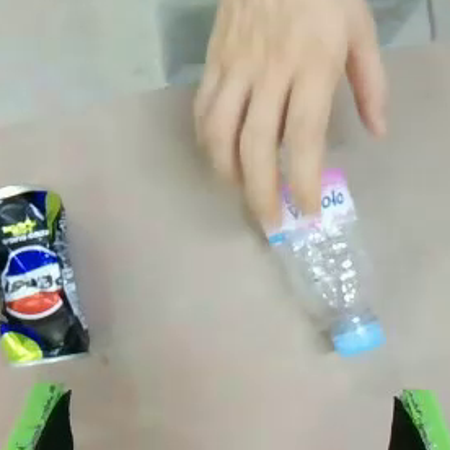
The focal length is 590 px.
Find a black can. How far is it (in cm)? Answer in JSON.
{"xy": [18, 222], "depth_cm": 34.5}
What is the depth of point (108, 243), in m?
0.390
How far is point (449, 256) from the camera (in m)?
0.406
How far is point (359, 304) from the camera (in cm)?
36.5
